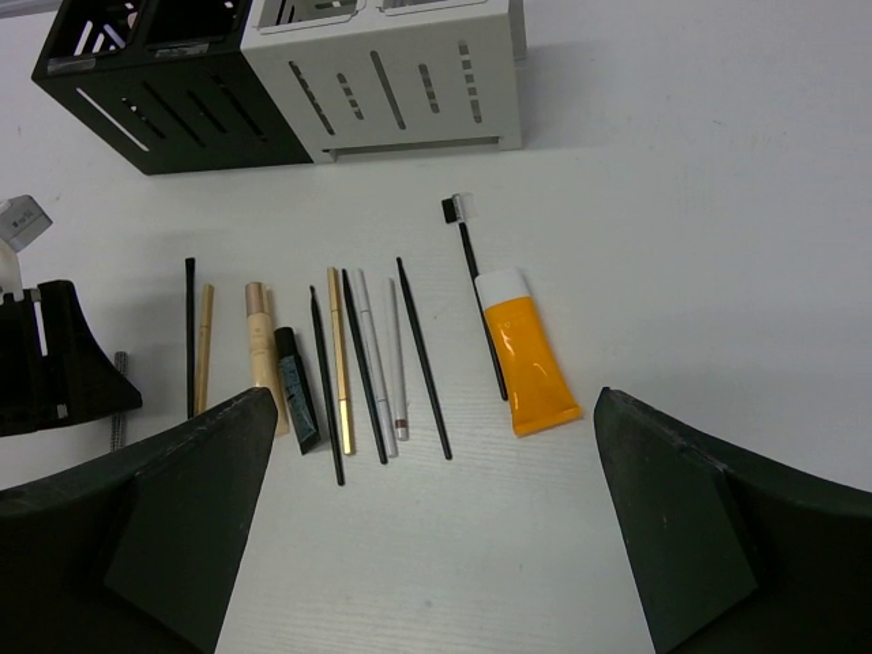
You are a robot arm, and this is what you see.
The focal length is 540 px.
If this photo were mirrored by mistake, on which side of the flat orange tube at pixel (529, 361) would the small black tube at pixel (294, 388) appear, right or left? right
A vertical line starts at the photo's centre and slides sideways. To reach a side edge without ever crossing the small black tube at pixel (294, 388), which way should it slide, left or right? right
